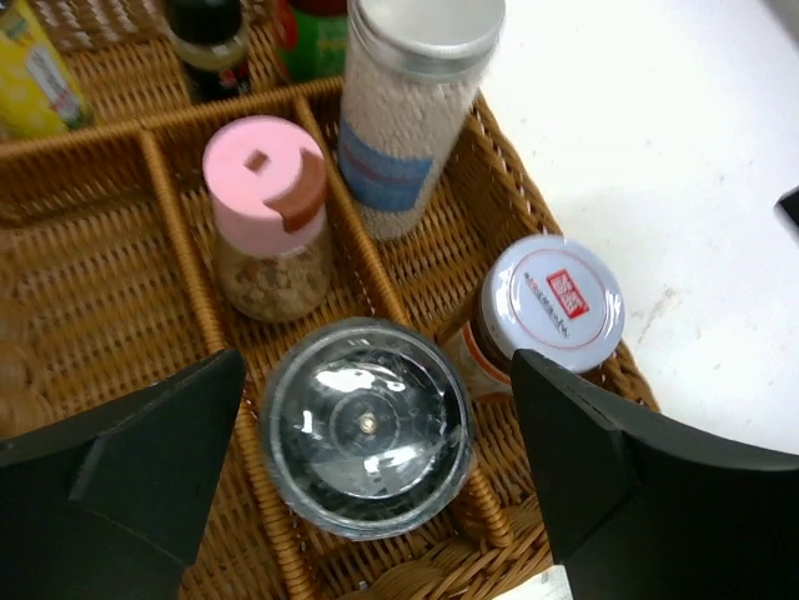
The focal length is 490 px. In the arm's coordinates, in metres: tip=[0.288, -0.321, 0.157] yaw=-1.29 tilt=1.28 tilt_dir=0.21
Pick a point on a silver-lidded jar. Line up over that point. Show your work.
Silver-lidded jar: pixel (420, 55)
Where the gripper would land: (375, 361)
Offset right in the picture ~ 0.012 m
Offset up in the picture ~ 0.106 m
Picture right, in the arm's axes = (cos(yaw), sin(yaw)) = (cos(-1.29), sin(-1.29)) = (0.277, -0.961)
Picture up, in the arm's axes = (-sin(yaw), cos(yaw)) = (0.961, 0.277)
Move = offset right * picture right + offset up * picture up = 0.012 * (0.277, -0.961) + 0.106 * (0.961, 0.277) = (0.105, 0.018) m
New position = tip + move = (0.288, -0.321) + (0.105, 0.018) = (0.393, -0.303) m
Length of the move = sqrt(0.105**2 + 0.018**2) = 0.107 m
Lined up before moving (within 0.02 m)? 0.107 >= 0.02, so no
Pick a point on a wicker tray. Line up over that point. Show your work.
Wicker tray: pixel (104, 205)
Where the gripper would land: (375, 361)
Offset right in the picture ~ -0.140 m
Offset up in the picture ~ 0.122 m
Picture right, in the arm's axes = (cos(yaw), sin(yaw)) = (cos(-1.29), sin(-1.29)) = (0.277, -0.961)
Picture up, in the arm's axes = (-sin(yaw), cos(yaw)) = (0.961, 0.277)
Move = offset right * picture right + offset up * picture up = -0.140 * (0.277, -0.961) + 0.122 * (0.961, 0.277) = (0.078, 0.168) m
New position = tip + move = (0.288, -0.321) + (0.078, 0.168) = (0.366, -0.153) m
Length of the move = sqrt(0.078**2 + 0.168**2) = 0.185 m
Lined up before moving (within 0.02 m)? 0.185 >= 0.02, so no
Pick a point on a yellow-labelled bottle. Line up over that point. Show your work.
Yellow-labelled bottle: pixel (43, 103)
Where the gripper would land: (375, 361)
Offset right in the picture ~ -0.154 m
Offset up in the picture ~ 0.140 m
Picture right, in the arm's axes = (cos(yaw), sin(yaw)) = (cos(-1.29), sin(-1.29)) = (0.277, -0.961)
Picture up, in the arm's axes = (-sin(yaw), cos(yaw)) = (0.961, 0.277)
Move = offset right * picture right + offset up * picture up = -0.154 * (0.277, -0.961) + 0.140 * (0.961, 0.277) = (0.092, 0.187) m
New position = tip + move = (0.288, -0.321) + (0.092, 0.187) = (0.380, -0.134) m
Length of the move = sqrt(0.092**2 + 0.187**2) = 0.208 m
Lined up before moving (within 0.02 m)? 0.208 >= 0.02, so no
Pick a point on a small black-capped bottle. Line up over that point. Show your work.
Small black-capped bottle: pixel (206, 28)
Where the gripper would land: (375, 361)
Offset right in the picture ~ -0.077 m
Offset up in the picture ~ 0.168 m
Picture right, in the arm's axes = (cos(yaw), sin(yaw)) = (cos(-1.29), sin(-1.29)) = (0.277, -0.961)
Picture up, in the arm's axes = (-sin(yaw), cos(yaw)) = (0.961, 0.277)
Move = offset right * picture right + offset up * picture up = -0.077 * (0.277, -0.961) + 0.168 * (0.961, 0.277) = (0.140, 0.121) m
New position = tip + move = (0.288, -0.321) + (0.140, 0.121) = (0.428, -0.200) m
Length of the move = sqrt(0.140**2 + 0.121**2) = 0.185 m
Lined up before moving (within 0.02 m)? 0.185 >= 0.02, so no
